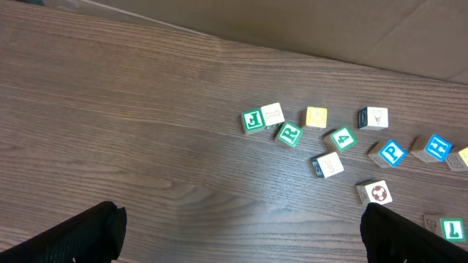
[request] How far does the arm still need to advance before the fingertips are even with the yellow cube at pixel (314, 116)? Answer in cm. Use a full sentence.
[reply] Along where the gripper points, the separation between its tips and the yellow cube at pixel (314, 116) is 25.9 centimetres.
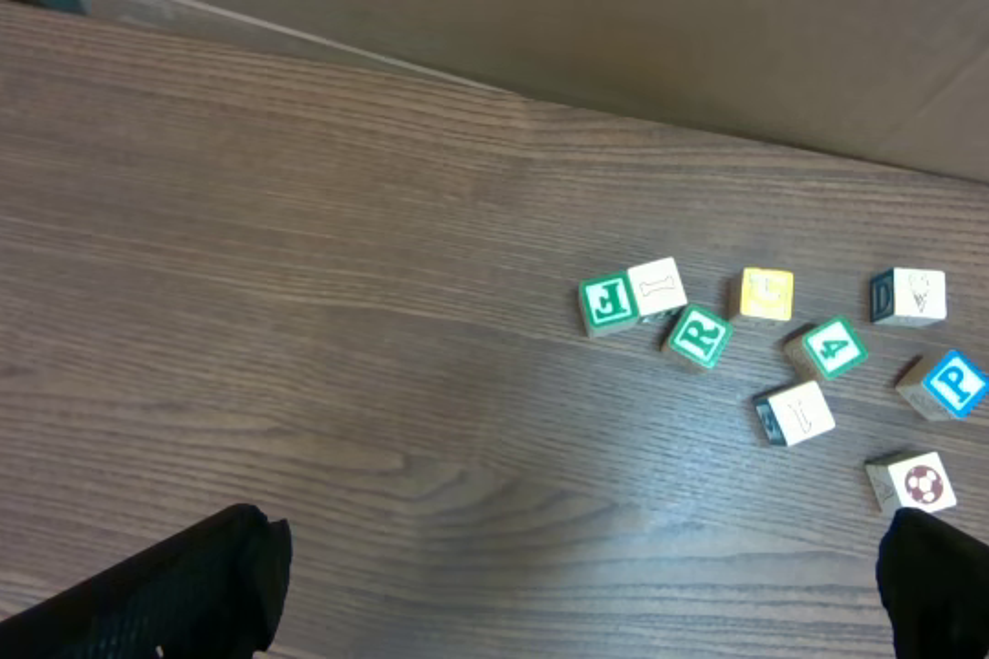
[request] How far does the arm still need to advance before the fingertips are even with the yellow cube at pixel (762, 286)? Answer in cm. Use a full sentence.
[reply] Along where the gripper points, the separation between its tips and the yellow cube at pixel (762, 286) is 26.1 centimetres.
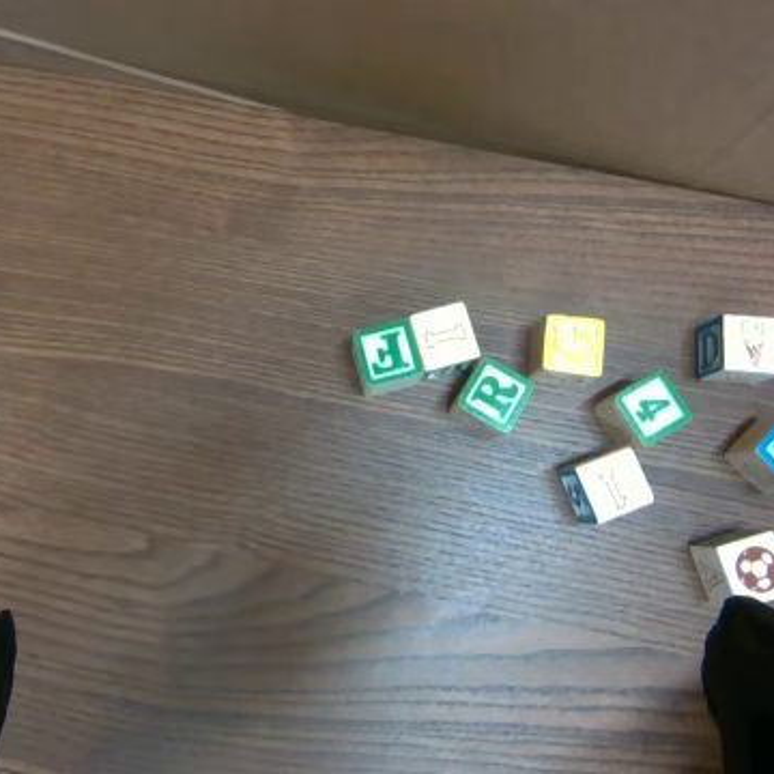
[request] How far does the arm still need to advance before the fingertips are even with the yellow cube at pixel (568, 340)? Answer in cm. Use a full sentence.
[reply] Along where the gripper points, the separation between its tips and the yellow cube at pixel (568, 340) is 26.0 centimetres.
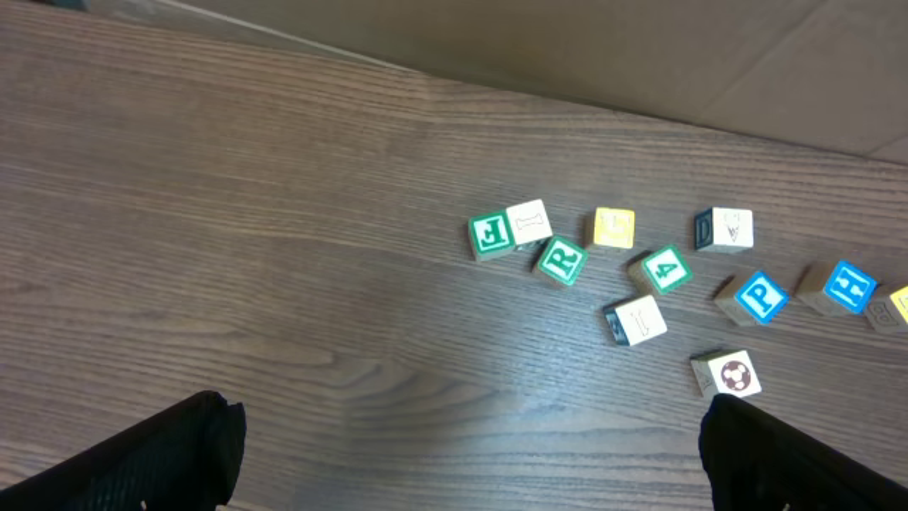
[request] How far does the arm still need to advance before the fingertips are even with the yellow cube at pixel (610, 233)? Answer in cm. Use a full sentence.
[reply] Along where the gripper points, the separation between its tips and the yellow cube at pixel (610, 233) is 25.6 centimetres.
